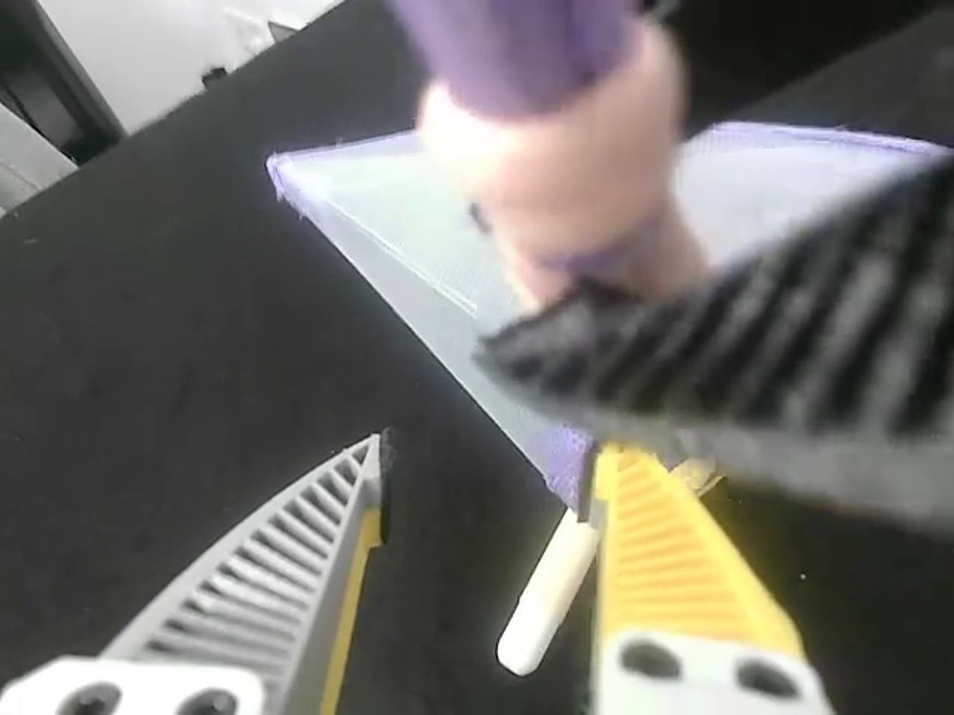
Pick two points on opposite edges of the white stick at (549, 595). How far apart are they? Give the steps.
Real size ≈ 1.3 cm
Endpoints: (526, 583), (570, 606)
Apparent size = √((570 − 526)² + (606 − 583)²) = 50 px
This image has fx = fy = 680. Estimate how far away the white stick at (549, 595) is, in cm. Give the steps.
Depth = focal length × real size ÷ apparent size = 680 × 1.3 ÷ 50 = 17.7 cm
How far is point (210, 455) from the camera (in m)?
0.26
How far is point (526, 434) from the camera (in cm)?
22.8
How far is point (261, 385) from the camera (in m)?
0.28
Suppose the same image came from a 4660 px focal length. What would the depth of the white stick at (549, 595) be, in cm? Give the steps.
Depth = focal length × real size ÷ apparent size = 4660 × 1.3 ÷ 50 = 121.2 cm
